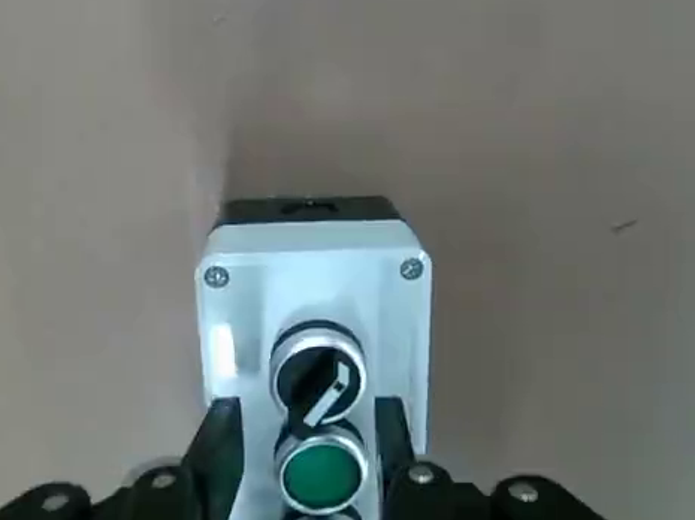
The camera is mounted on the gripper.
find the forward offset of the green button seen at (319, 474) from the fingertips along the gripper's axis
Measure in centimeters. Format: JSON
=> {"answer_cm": 1.6}
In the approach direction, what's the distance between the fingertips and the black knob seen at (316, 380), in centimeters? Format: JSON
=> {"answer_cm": 0.7}
